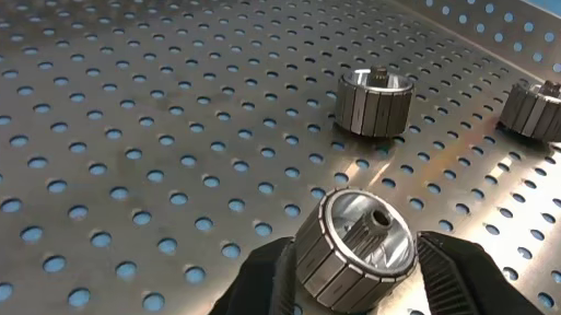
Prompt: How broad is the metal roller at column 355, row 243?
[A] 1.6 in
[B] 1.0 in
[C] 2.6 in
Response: [A] 1.6 in

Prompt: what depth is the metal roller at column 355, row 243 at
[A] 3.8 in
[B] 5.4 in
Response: [B] 5.4 in

